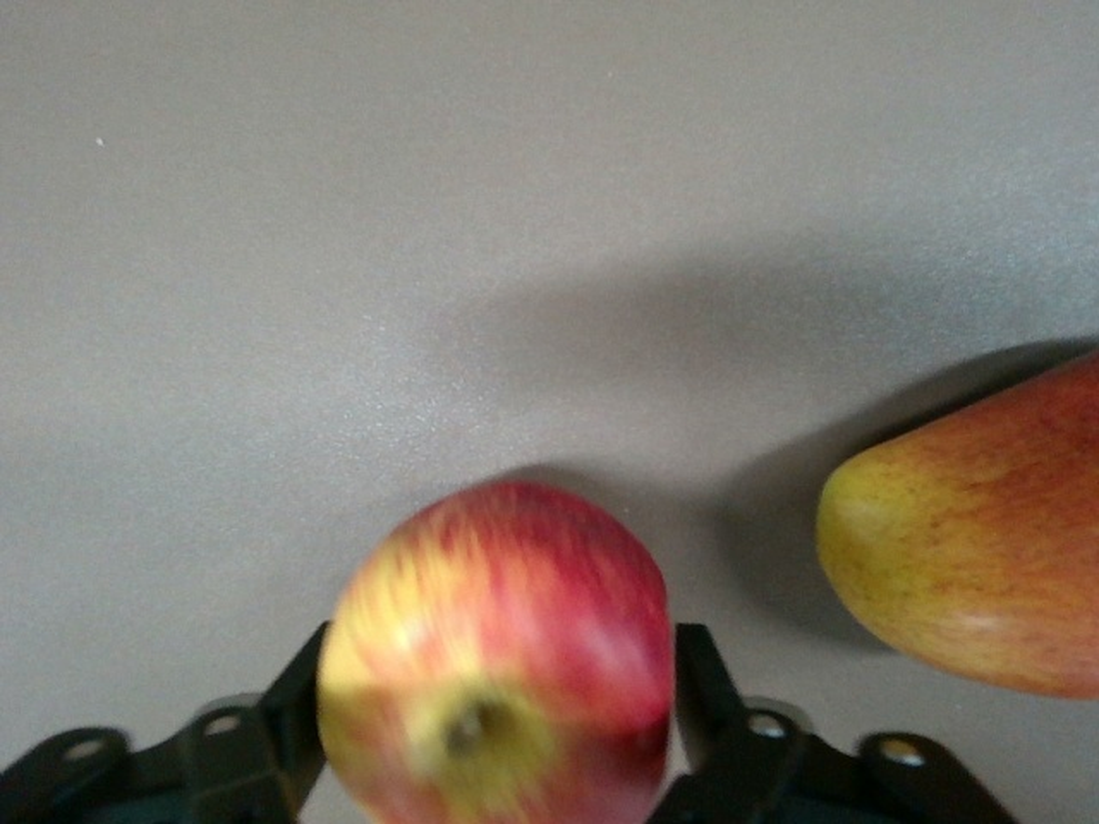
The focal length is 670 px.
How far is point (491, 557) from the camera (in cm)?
11.4
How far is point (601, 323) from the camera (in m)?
0.17
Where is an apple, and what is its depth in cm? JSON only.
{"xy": [498, 670], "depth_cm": 10.9}
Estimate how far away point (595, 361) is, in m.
0.17
